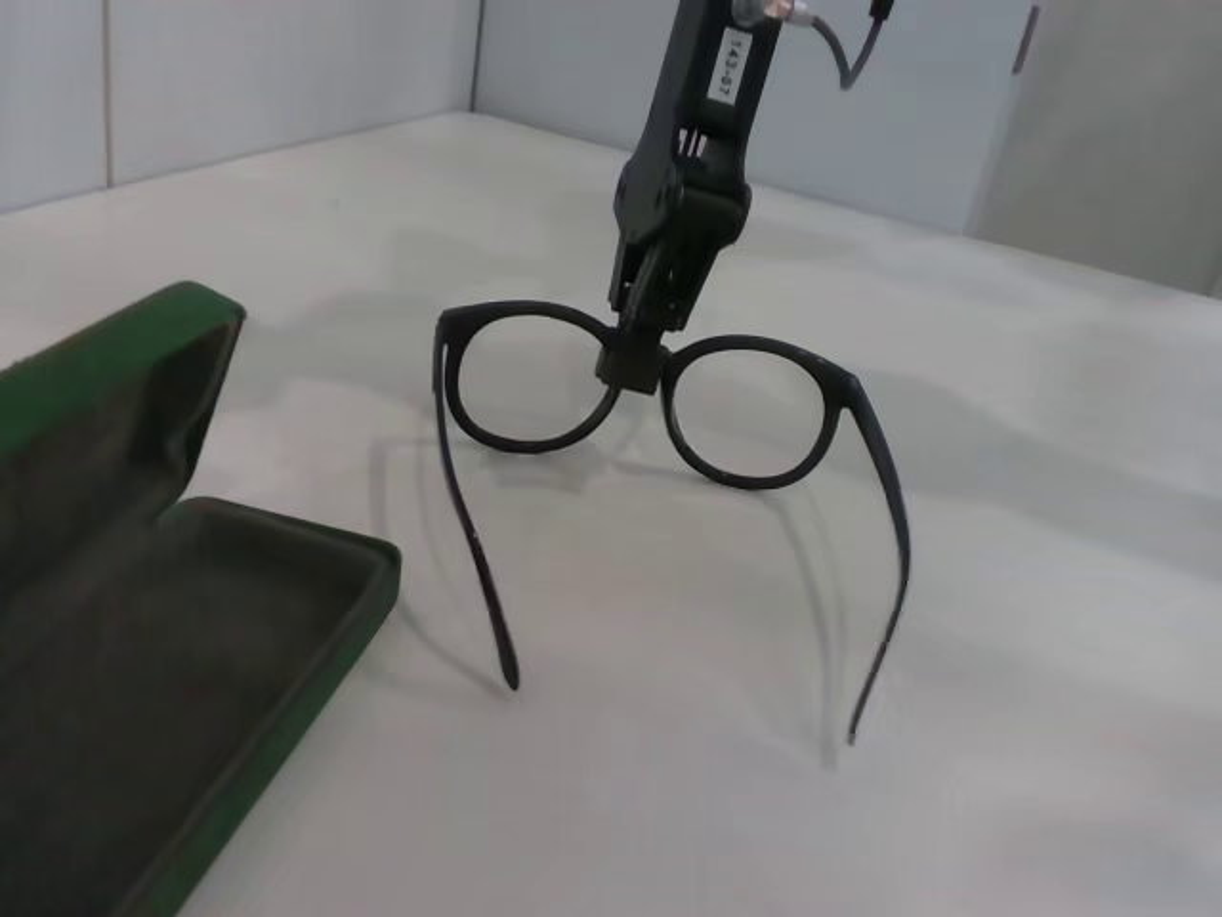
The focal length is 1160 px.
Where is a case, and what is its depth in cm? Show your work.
Position in the image: (172, 690)
Edges: (200, 287), (200, 879)
Size in pixels = 879 - 287 = 592 px
Physical size: about 13.4 cm
Distance from the camera = focal length * physical size / size in pixels = 1160 * 13.4 / 592 = 26.3 cm
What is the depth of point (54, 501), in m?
0.252
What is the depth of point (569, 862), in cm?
25.0
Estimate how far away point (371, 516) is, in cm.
35.8
